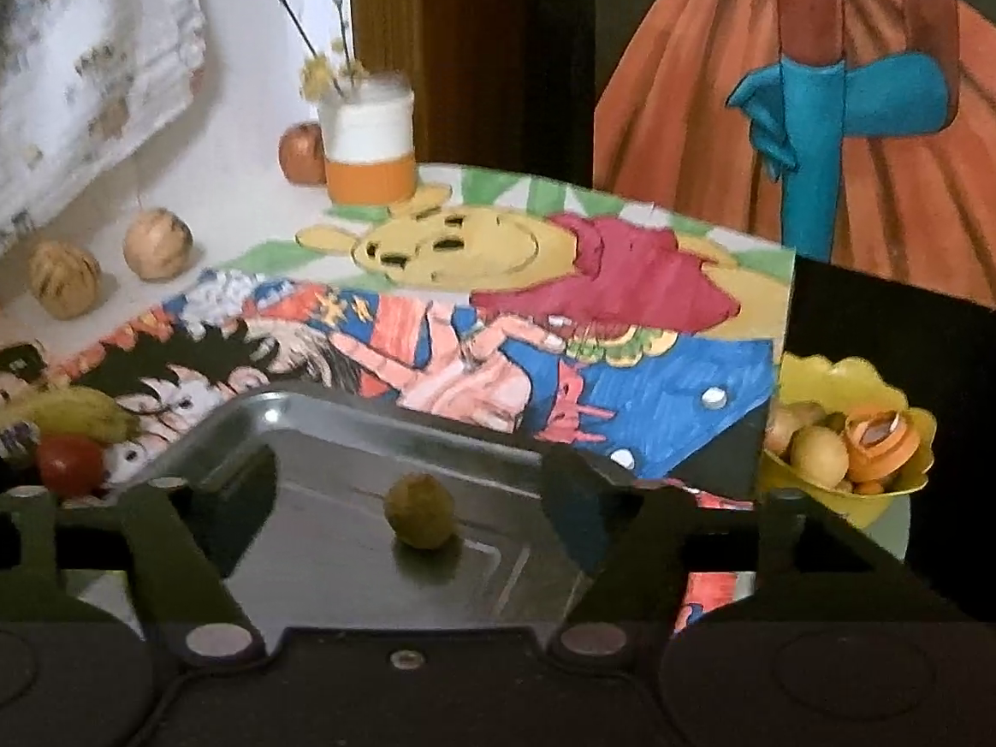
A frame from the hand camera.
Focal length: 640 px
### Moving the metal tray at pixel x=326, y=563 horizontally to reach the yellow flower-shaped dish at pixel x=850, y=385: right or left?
Right.

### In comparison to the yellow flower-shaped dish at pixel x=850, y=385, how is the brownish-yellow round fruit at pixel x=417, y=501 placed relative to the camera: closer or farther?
Closer.

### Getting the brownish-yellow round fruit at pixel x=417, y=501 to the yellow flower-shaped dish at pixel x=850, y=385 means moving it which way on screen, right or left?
Right.

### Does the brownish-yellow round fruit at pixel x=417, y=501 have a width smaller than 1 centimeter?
No.

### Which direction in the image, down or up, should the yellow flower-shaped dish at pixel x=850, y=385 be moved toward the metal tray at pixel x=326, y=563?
Down.

